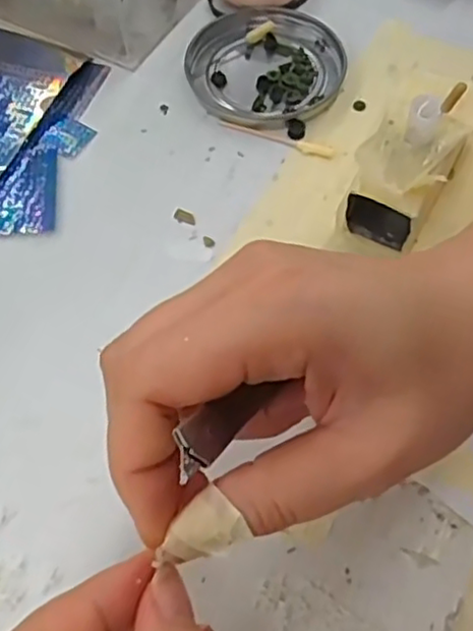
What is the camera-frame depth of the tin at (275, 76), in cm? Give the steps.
Edge pixels: (184, 69), (347, 69)
Real size across the view ~ 8.3 cm
Apparent size = 347 - 184 = 163 px
Focal length ~ 690 px
Distance from the camera = focal length * real size / apparent size = 690 * 8.3 / 163 = 35.1 cm
